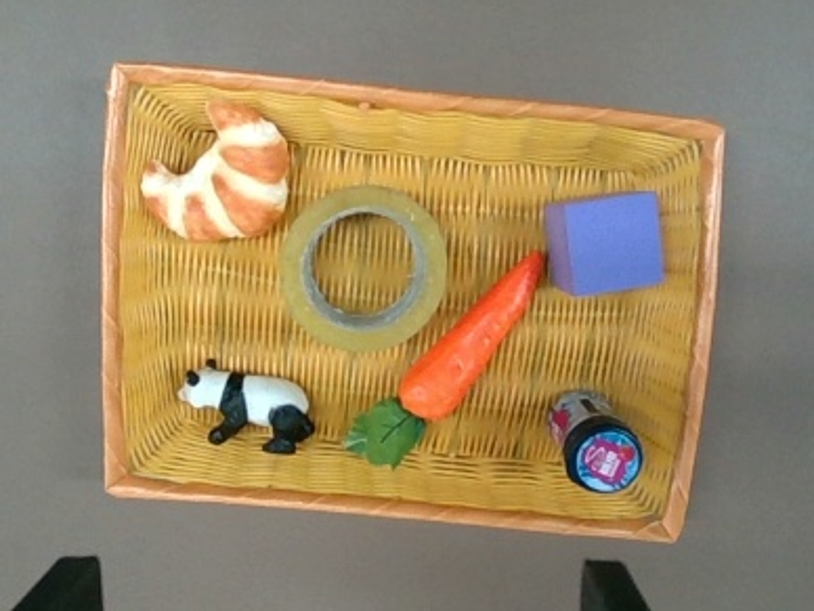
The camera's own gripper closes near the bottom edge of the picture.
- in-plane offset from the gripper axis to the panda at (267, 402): left 7.7 centimetres, then down 4.3 centimetres
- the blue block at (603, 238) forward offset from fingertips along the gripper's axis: 36.5 centimetres
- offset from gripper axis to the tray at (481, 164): right 7.3 centimetres, then up 12.2 centimetres
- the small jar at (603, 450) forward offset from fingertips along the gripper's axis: 34.7 centimetres
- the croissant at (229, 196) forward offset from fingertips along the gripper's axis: 37.6 centimetres
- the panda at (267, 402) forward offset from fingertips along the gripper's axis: 40.0 centimetres
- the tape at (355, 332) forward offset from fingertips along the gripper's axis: 38.6 centimetres
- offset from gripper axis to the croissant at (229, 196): left 9.7 centimetres, then up 9.8 centimetres
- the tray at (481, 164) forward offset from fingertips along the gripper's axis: 42.6 centimetres
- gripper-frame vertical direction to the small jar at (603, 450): down
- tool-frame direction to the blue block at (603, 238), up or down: up
